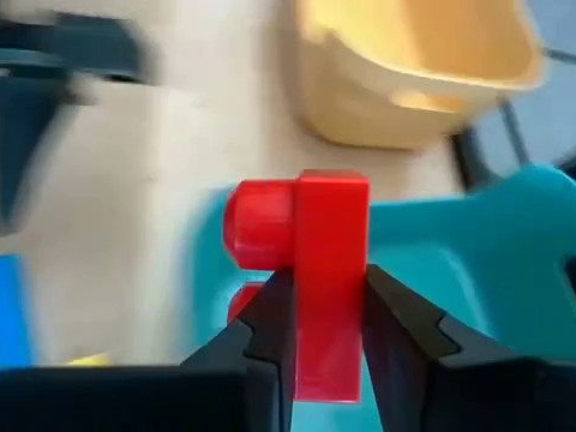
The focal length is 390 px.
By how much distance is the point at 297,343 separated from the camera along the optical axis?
0.10 metres

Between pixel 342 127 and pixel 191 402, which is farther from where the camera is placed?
pixel 342 127

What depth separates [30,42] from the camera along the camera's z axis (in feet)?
0.49

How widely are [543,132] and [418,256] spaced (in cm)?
172.1

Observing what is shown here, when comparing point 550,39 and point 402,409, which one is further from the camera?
point 550,39

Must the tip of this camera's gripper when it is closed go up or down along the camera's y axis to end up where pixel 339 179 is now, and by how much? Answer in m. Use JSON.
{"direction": "up", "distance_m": 0.028}

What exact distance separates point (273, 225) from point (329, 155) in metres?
0.27

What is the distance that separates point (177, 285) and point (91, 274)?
59mm

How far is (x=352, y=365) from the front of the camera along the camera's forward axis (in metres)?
0.10

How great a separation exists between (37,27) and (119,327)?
0.19 metres

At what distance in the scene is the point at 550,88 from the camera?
1.86 metres

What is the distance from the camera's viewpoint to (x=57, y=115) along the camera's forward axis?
7.37 inches

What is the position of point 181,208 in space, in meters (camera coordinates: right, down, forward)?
(-0.083, -0.006, 0.306)

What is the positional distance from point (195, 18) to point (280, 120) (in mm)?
136

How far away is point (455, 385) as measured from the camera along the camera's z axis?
0.05 m

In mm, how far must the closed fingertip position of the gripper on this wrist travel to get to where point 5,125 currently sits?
153

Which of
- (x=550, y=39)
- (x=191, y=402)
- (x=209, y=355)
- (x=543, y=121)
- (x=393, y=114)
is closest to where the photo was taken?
(x=191, y=402)

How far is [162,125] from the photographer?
32.7 centimetres

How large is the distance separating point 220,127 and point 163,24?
0.12m

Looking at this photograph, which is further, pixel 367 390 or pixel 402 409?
pixel 367 390

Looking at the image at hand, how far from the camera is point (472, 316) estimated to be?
0.34m

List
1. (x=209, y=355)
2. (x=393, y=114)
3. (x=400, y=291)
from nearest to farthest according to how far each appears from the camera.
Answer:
1. (x=209, y=355)
2. (x=400, y=291)
3. (x=393, y=114)

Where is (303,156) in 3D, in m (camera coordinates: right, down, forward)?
(0.014, -0.054, 0.354)

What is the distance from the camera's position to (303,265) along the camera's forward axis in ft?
0.32

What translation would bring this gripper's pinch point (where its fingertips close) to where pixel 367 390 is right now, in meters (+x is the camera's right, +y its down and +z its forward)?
(0.049, 0.111, 0.179)

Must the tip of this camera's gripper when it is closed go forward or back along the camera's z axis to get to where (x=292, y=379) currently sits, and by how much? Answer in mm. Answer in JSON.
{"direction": "back", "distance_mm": 24}

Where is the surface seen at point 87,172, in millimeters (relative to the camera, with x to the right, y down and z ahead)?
(-153, -33, 295)
